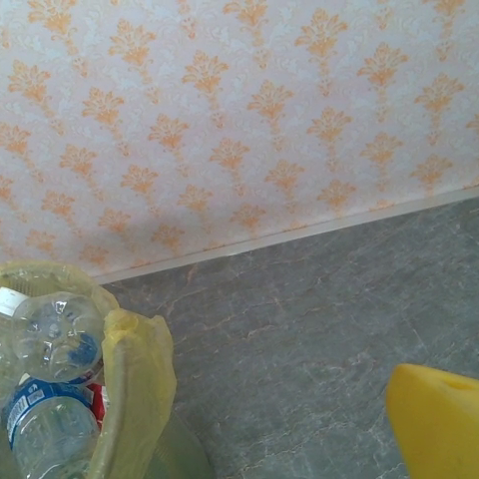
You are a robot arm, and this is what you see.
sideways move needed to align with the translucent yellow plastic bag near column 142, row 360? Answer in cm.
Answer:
Best guess: 3.1 centimeters to the left.
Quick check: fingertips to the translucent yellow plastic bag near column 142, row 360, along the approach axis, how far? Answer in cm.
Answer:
Still 11.9 centimeters.
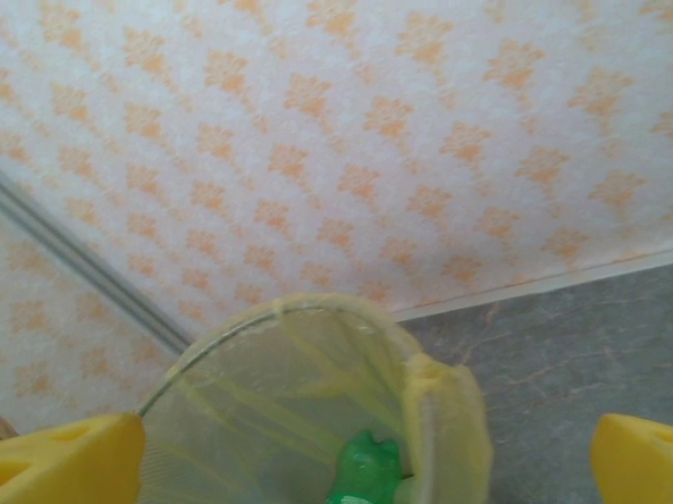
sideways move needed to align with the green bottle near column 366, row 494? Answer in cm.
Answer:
Best guess: 0.2 centimeters to the left.
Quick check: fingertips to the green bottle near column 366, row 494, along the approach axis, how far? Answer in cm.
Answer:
Still 18.7 centimeters.
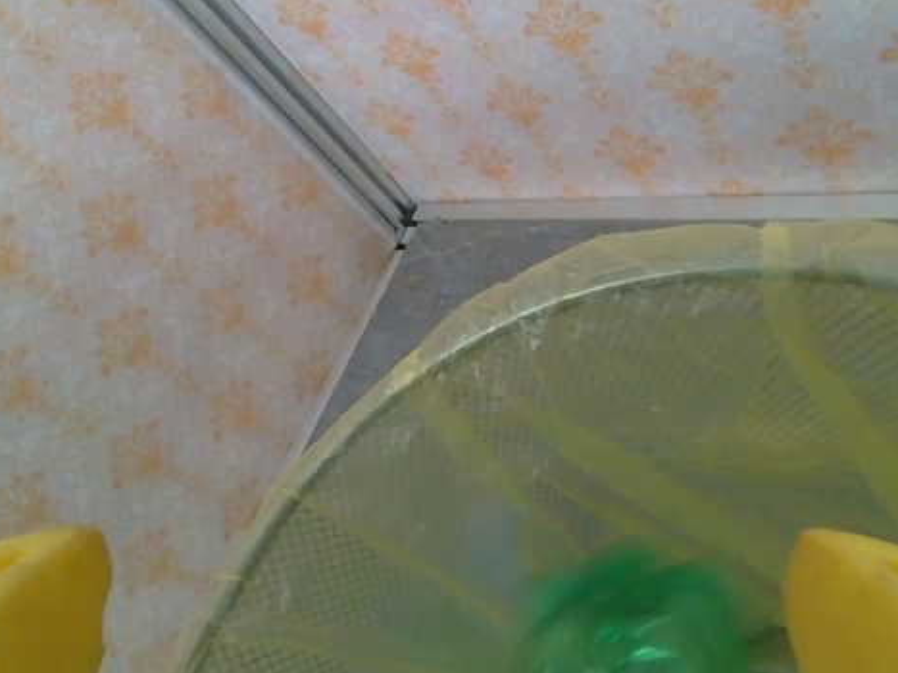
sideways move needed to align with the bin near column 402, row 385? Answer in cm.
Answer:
Best guess: 1.3 centimeters to the left.
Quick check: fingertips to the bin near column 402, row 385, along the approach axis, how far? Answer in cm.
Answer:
Still 11.3 centimeters.
